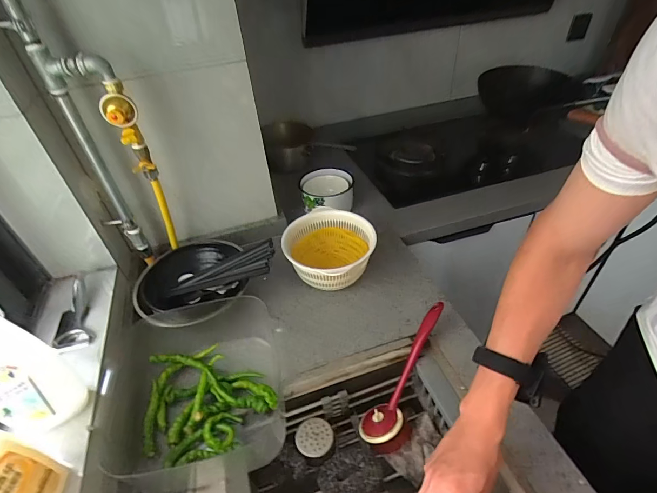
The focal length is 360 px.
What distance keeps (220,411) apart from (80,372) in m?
0.215

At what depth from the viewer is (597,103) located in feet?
3.327

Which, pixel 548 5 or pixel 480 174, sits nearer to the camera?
pixel 480 174

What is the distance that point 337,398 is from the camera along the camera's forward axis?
0.627 meters

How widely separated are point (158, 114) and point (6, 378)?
471 mm

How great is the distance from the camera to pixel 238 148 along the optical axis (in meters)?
0.770

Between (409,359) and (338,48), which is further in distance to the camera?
(338,48)

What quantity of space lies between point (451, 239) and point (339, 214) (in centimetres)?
34.1

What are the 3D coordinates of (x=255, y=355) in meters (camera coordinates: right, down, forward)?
(-0.132, 0.196, 0.656)

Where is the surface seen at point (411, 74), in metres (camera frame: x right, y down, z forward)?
(0.308, -0.639, 1.352)

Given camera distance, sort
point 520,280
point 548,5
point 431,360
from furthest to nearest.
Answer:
point 548,5
point 431,360
point 520,280

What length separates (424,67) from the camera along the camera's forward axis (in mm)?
1350

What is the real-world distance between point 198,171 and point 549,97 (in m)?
1.312

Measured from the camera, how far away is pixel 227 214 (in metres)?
0.876

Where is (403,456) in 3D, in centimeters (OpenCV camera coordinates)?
(12.4, 34.5, 59.9)

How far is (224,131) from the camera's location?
2.427 feet

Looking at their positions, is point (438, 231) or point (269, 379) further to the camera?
point (438, 231)

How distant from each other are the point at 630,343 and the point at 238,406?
0.608 m

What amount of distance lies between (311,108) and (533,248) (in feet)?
3.828

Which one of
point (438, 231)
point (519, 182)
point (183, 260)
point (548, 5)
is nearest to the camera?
point (183, 260)

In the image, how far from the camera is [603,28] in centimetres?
152.5

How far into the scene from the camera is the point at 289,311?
75.1 cm

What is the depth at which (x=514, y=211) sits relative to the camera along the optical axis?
991 mm
